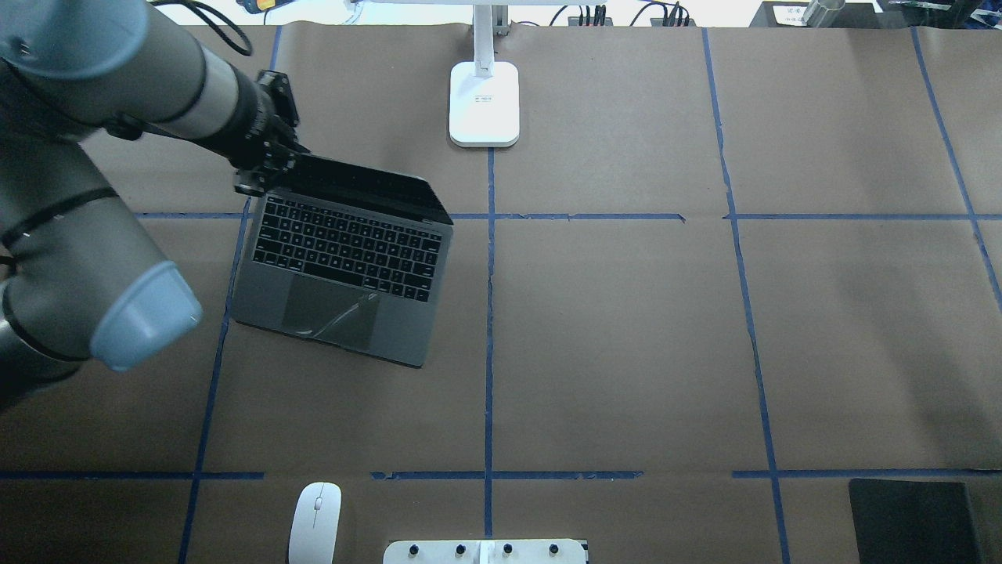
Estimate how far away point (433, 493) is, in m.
0.745
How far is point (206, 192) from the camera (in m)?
0.908
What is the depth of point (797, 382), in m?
0.804
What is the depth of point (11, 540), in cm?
71.3
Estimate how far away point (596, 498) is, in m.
0.746
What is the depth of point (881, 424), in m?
0.787
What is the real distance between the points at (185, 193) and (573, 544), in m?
0.808
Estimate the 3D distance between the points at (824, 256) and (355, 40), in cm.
90.4
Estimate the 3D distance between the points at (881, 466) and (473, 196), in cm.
71.7
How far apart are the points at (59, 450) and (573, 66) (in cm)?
100.7
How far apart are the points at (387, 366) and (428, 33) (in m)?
0.634
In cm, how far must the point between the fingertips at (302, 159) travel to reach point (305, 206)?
20.2
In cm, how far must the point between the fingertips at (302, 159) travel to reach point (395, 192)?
20.2
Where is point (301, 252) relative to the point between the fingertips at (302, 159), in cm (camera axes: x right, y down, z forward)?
-7.0, 9.8, 18.7
